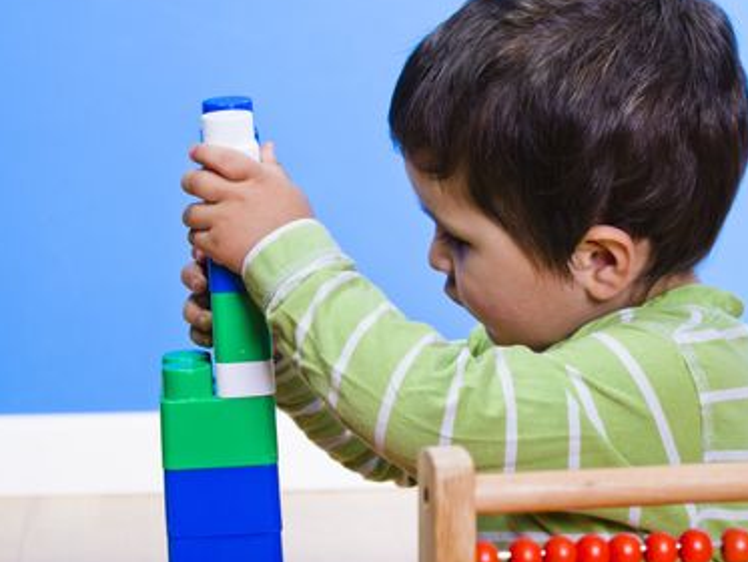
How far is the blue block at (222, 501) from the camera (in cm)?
150.4
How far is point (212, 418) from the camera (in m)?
1.50
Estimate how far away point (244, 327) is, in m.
1.50
